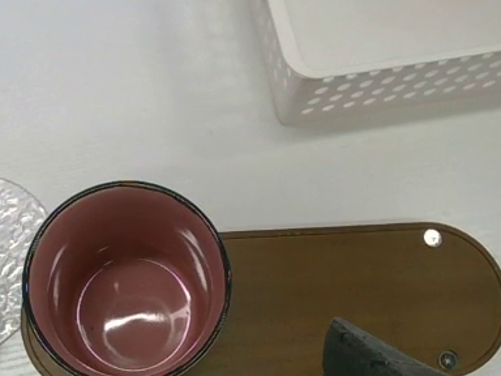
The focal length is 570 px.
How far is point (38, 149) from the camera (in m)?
0.398
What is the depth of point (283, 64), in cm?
35.2
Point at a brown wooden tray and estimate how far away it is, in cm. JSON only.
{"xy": [422, 293], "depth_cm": 35.9}
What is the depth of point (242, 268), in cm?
35.8
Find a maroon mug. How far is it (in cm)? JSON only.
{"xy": [127, 263], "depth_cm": 35.0}
